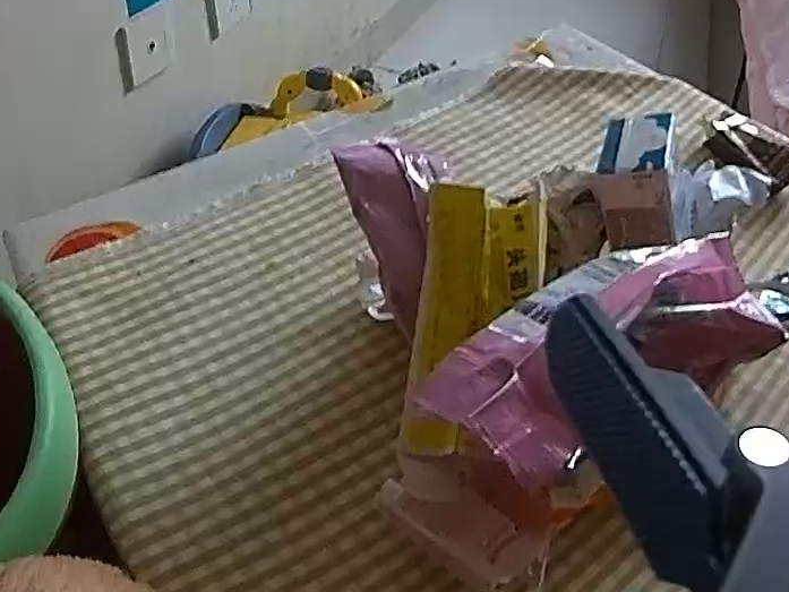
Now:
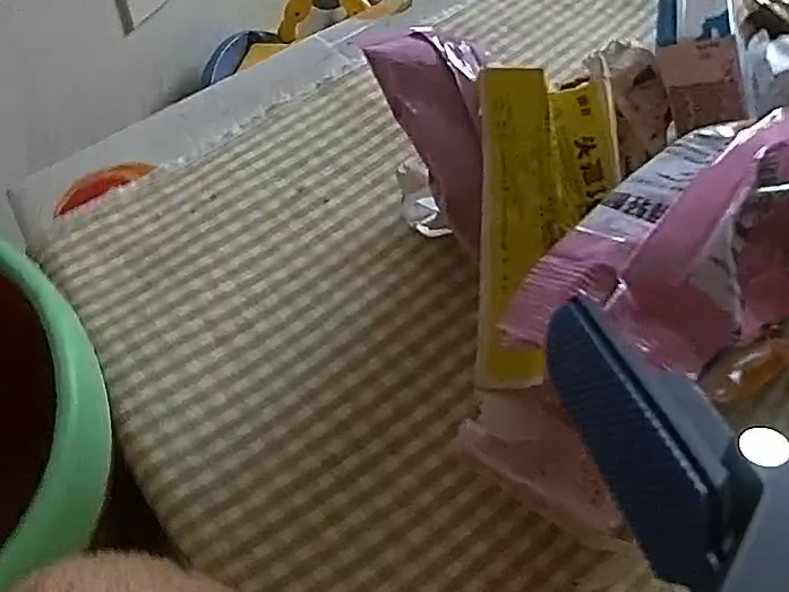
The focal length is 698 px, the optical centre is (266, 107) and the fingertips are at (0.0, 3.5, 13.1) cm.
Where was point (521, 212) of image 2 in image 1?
[451, 308]
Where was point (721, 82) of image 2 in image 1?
[653, 209]
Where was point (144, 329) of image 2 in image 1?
[117, 371]
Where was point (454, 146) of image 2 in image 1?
[403, 245]
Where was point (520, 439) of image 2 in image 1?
[434, 500]
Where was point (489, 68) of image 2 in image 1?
[440, 182]
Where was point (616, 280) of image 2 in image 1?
[511, 372]
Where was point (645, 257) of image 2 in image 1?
[539, 357]
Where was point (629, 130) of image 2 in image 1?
[563, 244]
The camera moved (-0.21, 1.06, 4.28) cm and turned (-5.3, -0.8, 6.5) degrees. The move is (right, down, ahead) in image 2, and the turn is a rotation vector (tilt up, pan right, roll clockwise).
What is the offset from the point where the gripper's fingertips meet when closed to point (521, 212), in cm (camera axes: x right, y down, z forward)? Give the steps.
Same point in image 1: (451, 308)
Lens distortion: small
With the camera's turn undone = (451, 308) rotated by (5.3, 0.8, -6.5) degrees = (475, 218)
Parallax in x = 475 − 521 = -46 px
Pixels from centre = 475 − 266 = 209 px
Depth = (focal length × move right − pixels from centre × move ahead) ÷ parallax = (698 × (-0.21) − 209 × 4.28) ÷ (-46) = (-146.58 − 894.52) ÷ (-46) = -1041.1 ÷ (-46) = 22.6 cm
Right of the camera ≈ 8.7 cm
Down from the camera ≈ 3.6 cm
Offset = (right, down, depth) − fingertips = (8.7, 3.6, 22.6) − (0.0, 3.5, 13.1) = (8.7, 0.1, 9.5) cm
Between the fingers? no
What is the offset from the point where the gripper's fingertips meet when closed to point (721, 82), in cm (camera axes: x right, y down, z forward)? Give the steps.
Same point in image 1: (653, 209)
Lens distortion: too large to triangulate
Estimated depth ≈ 24.6 cm
Right of the camera ≈ 19.0 cm
Down from the camera ≈ -1.1 cm
Offset = (right, down, depth) − fingertips = (19.0, -1.1, 24.6) − (0.0, 3.5, 13.1) = (19.0, -4.6, 11.5) cm
Between the fingers? no
